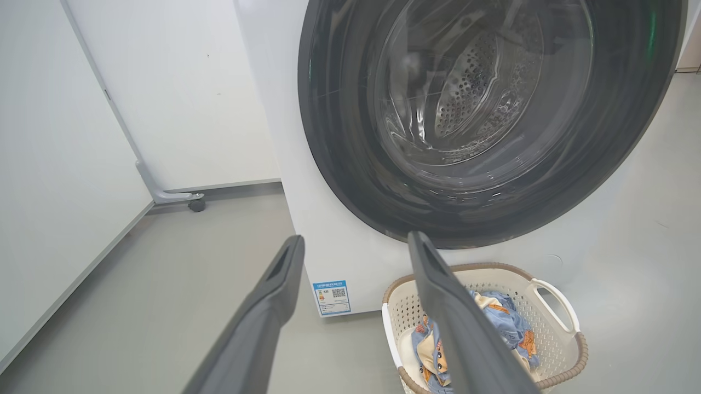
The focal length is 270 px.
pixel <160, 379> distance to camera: 52.8cm
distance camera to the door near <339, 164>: 38.3cm
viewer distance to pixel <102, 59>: 78.0cm
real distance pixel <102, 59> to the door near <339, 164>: 89.4cm
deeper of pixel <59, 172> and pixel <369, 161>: Pixel <59, 172>
